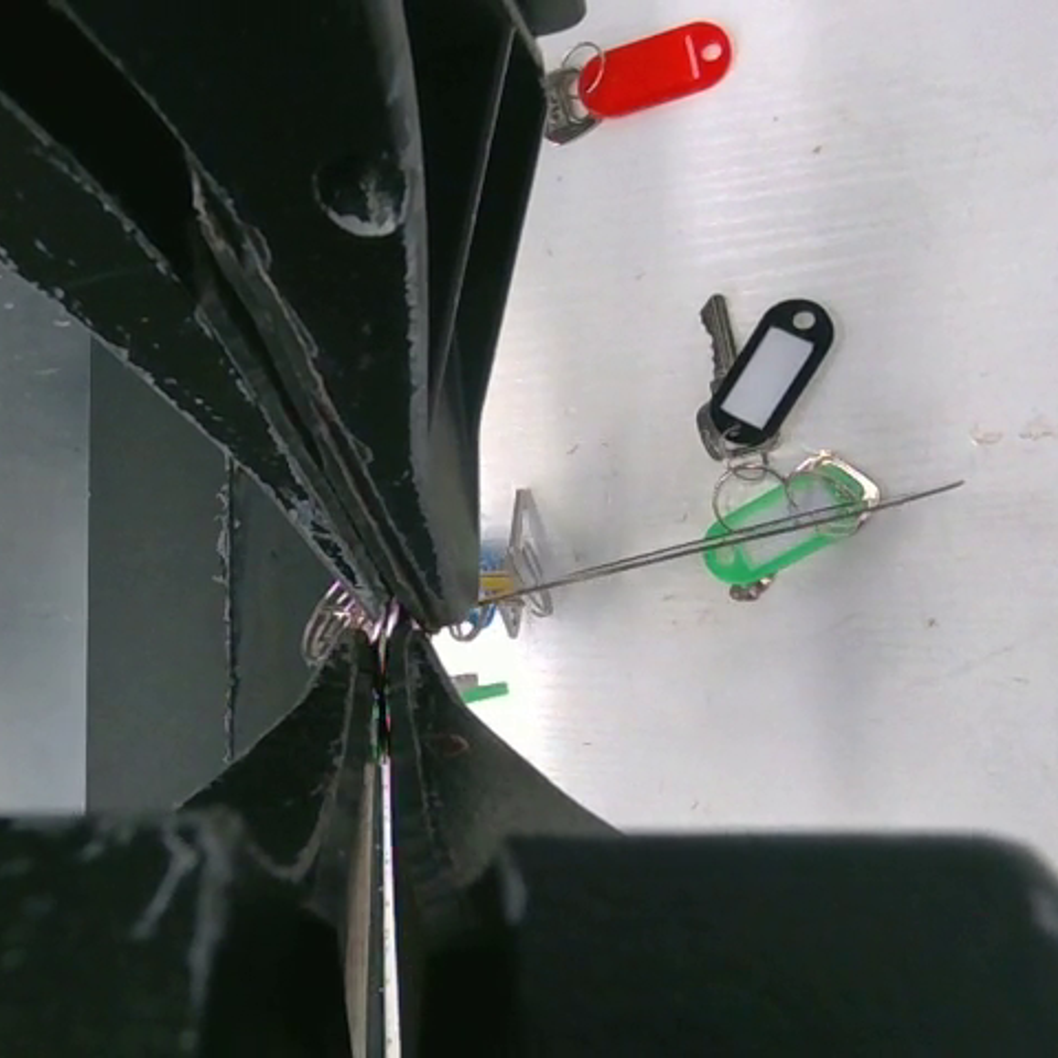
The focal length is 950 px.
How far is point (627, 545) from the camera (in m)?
0.307
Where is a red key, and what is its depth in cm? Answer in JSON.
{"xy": [653, 71], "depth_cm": 30.0}
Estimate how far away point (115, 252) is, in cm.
8.9
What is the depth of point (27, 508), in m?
0.399
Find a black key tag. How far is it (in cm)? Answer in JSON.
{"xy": [757, 395], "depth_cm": 29.2}
